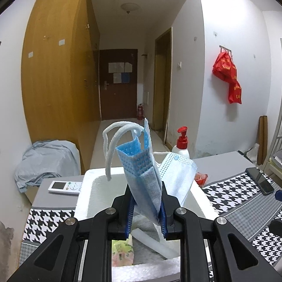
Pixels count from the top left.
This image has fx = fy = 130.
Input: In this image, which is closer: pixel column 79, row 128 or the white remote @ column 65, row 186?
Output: The white remote @ column 65, row 186.
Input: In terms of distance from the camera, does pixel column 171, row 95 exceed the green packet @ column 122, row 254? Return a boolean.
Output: true
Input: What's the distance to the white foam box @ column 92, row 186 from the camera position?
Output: Maybe 18.1cm.
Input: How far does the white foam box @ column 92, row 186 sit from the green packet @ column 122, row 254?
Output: approx 12.5cm
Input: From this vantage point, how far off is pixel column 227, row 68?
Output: Close to 98.8cm.
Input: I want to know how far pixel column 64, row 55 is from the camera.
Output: Looks like 88.3cm.
